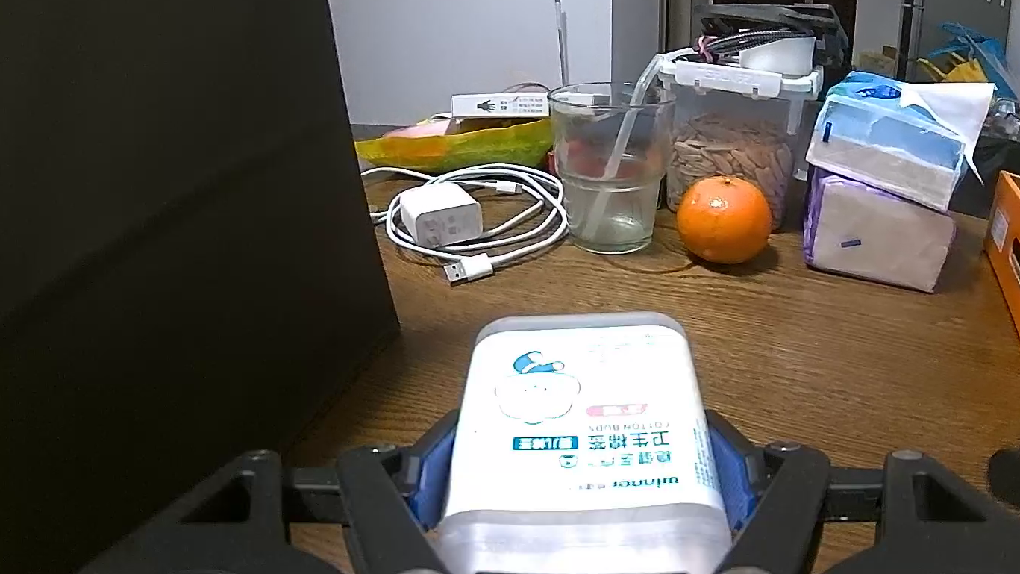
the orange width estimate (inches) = 2.5
